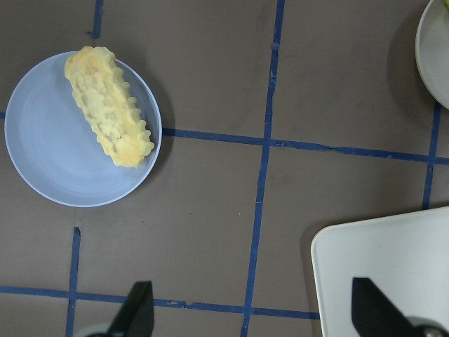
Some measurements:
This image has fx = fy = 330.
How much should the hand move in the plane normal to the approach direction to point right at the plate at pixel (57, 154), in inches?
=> 9.4 in to the left, 1.8 in up
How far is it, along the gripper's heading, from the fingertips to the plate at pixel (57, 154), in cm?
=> 28.3 cm
